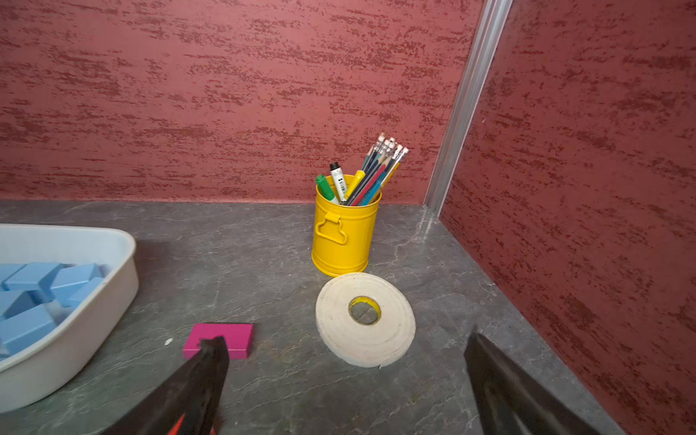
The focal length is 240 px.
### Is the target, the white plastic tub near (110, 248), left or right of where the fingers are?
For the white plastic tub near (110, 248), it's left.

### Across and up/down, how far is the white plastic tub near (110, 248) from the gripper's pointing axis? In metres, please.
It's 0.281 metres left and 0.077 metres down in the gripper's frame.

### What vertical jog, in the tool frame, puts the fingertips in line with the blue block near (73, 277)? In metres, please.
In gripper coordinates, the vertical correction needed to align with the blue block near (73, 277) is 0.089 metres down.

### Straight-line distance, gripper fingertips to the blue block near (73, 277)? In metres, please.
Distance is 0.340 metres.

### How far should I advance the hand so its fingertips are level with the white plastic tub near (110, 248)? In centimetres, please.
Roughly 17.8 centimetres.

